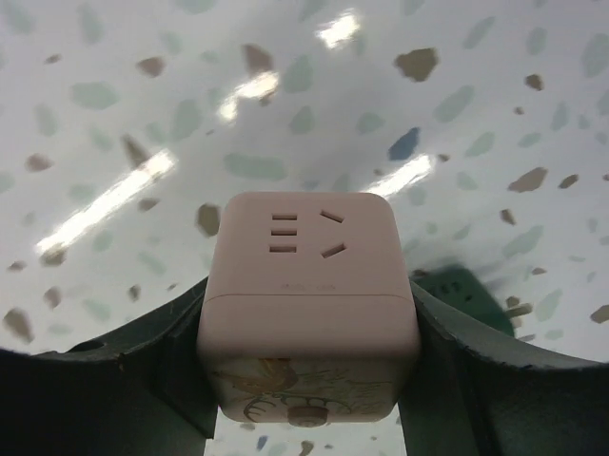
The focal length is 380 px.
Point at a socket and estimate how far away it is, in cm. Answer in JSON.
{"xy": [307, 342], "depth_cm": 8.9}
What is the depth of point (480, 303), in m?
0.185
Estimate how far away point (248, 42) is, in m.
0.170
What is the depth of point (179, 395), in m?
0.084
